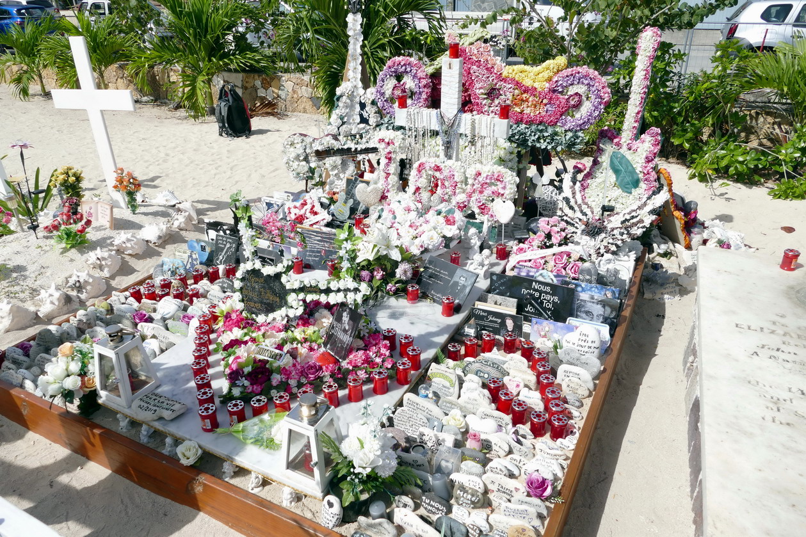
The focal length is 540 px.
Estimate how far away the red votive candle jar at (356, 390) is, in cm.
394.5
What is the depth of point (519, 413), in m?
3.822
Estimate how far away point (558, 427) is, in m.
3.672
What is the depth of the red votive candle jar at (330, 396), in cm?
384.4
